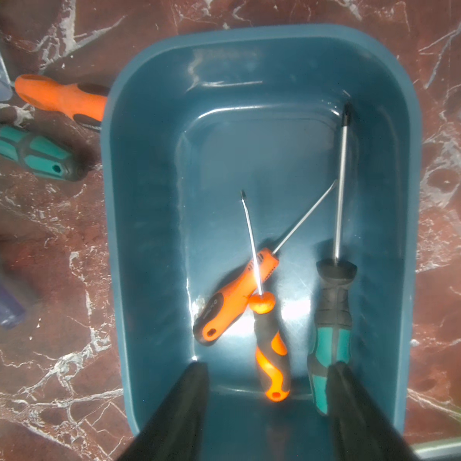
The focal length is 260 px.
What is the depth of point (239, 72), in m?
0.152
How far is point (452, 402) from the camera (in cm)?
20.7
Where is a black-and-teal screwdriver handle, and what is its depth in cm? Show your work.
Position in the image: (332, 320)
Opposite edges: (323, 414), (338, 261)
Apparent size = sqrt((338 - 323)**2 + (414 - 261)**2) = 154 px
True size ~ 10.5 cm
Depth = focal length * true size / apparent size = 260 * 10.5 / 154 = 17.7 cm
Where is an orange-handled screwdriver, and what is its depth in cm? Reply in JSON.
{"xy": [273, 360], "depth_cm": 19.1}
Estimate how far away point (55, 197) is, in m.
0.221
